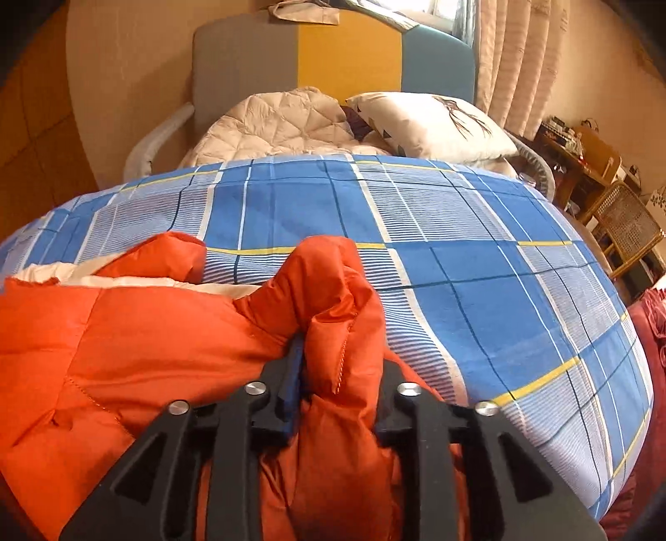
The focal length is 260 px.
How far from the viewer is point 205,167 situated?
29.9 cm

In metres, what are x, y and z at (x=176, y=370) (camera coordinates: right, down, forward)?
(-0.068, 0.040, 0.091)

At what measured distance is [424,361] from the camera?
0.498ft

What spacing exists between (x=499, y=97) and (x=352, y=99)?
2.998ft

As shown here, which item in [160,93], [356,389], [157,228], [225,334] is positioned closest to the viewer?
[356,389]

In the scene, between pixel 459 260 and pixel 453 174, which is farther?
pixel 453 174

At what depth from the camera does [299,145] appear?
622 millimetres

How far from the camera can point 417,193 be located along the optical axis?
292 millimetres

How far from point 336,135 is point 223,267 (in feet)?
2.128

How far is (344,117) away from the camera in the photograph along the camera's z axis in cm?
69.9

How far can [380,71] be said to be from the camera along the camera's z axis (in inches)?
27.80

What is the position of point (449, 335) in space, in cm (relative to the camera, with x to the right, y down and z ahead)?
(8.6, 4.2, 17.4)

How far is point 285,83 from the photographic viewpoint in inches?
26.87

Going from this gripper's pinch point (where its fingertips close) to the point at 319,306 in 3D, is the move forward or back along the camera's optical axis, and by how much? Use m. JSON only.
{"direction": "back", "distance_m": 0.023}

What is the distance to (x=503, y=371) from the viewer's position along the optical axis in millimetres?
154

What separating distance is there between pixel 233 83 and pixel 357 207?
0.792 meters

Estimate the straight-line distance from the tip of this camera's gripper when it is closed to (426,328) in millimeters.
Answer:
82

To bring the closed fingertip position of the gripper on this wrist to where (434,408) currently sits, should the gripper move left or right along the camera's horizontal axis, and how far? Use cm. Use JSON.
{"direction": "right", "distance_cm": 2.9}

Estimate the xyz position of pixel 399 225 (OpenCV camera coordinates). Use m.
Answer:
(0.066, -0.054, 0.247)

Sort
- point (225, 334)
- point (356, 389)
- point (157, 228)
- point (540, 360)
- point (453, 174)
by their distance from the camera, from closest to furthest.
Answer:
point (356, 389), point (225, 334), point (540, 360), point (157, 228), point (453, 174)

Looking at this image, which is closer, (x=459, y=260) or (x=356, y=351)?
(x=356, y=351)

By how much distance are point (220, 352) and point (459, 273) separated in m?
0.204

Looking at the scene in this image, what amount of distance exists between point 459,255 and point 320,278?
180 mm

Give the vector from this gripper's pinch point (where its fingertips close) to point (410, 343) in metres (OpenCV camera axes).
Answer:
(0.050, 0.006, 0.031)

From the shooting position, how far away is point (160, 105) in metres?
0.804

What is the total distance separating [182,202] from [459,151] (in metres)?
0.637

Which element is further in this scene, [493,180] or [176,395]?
[493,180]
